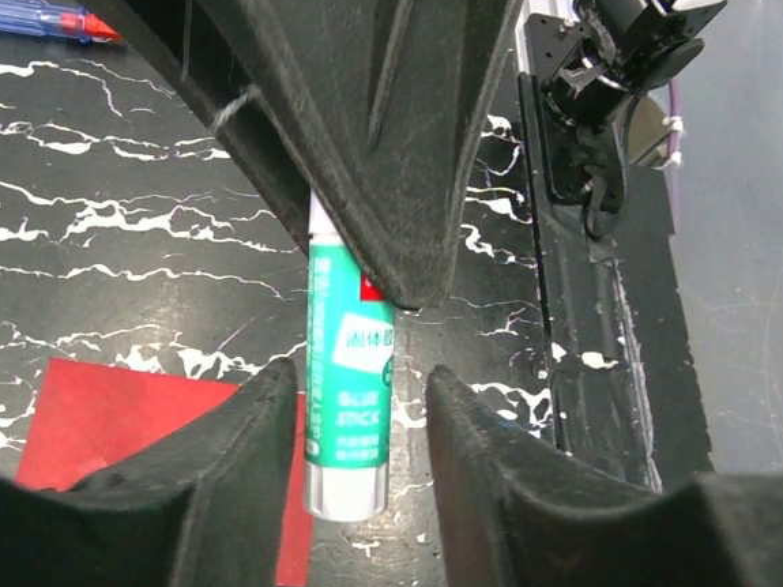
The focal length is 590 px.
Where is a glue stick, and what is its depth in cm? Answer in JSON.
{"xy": [347, 309], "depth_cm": 12.2}
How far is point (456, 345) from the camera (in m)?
0.409
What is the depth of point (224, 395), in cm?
35.8
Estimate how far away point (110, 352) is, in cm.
35.4
